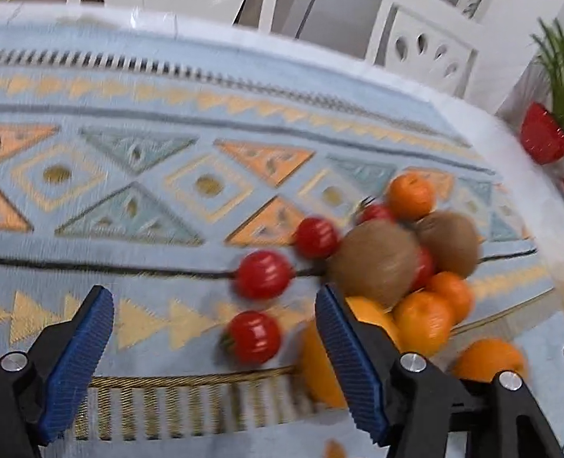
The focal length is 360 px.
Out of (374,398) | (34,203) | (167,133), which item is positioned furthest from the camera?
(167,133)

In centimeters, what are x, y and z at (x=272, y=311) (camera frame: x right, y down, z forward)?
(-0.5, 4.7, 20.5)

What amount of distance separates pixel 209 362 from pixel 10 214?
13.7 cm

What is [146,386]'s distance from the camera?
0.489 feet

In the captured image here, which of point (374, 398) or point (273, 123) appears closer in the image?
point (374, 398)

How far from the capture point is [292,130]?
0.310m

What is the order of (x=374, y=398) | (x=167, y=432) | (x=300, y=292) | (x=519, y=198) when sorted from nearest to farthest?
1. (x=374, y=398)
2. (x=167, y=432)
3. (x=300, y=292)
4. (x=519, y=198)

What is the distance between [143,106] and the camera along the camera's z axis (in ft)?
0.832

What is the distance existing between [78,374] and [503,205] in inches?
19.66

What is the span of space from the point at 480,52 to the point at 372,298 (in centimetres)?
84.9

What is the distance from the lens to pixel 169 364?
0.161 metres

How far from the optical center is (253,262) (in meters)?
0.194

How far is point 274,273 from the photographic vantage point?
0.638ft

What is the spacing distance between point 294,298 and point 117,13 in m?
0.419

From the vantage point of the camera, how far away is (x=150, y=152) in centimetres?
23.2

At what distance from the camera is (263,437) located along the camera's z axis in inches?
6.25

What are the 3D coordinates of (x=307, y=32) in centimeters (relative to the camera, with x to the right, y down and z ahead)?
(10.6, -64.4, 108.1)

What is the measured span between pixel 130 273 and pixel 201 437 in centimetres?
9.2

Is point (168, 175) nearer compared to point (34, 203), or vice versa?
point (34, 203)

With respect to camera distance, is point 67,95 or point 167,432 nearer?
point 167,432

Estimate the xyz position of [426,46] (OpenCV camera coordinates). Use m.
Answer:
(0.339, -0.387, 0.691)

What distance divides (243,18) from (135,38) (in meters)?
0.338

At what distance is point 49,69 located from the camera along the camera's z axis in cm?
23.4
